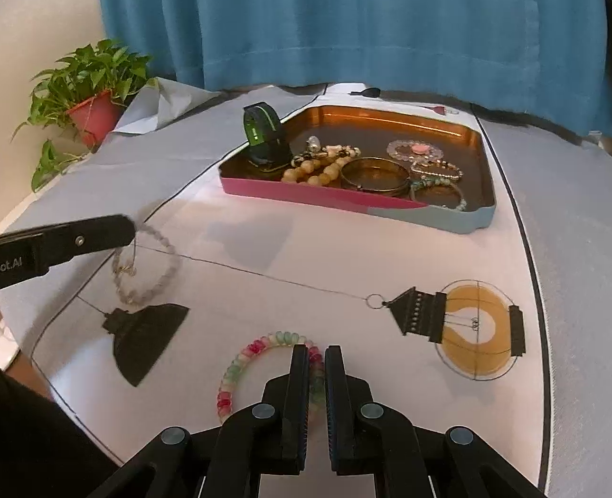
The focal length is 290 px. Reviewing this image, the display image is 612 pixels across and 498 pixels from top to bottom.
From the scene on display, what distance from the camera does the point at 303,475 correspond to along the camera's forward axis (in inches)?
3.51

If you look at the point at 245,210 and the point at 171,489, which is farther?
the point at 245,210

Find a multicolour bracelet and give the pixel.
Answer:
(238, 373)

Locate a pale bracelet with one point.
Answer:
(147, 264)

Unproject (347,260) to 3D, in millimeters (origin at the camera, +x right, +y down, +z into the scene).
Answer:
(25, 7, 179)

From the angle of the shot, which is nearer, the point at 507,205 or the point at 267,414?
the point at 267,414

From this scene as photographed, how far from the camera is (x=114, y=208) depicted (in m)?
0.29

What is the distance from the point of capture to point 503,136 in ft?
1.20

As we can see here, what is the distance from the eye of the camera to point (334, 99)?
0.55 meters

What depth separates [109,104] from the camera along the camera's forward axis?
0.54 m

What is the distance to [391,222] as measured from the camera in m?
0.20

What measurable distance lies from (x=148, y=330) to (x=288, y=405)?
11.5 cm

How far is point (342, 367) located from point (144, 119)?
2.448 ft

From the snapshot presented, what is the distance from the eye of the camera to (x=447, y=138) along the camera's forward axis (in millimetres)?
350

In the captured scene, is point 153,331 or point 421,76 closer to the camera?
point 153,331

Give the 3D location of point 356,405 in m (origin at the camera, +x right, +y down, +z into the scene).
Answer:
(0.016, 0.048, 0.081)

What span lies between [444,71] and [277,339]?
548mm

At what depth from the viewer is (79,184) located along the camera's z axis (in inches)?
16.24

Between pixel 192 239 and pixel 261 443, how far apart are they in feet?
0.59
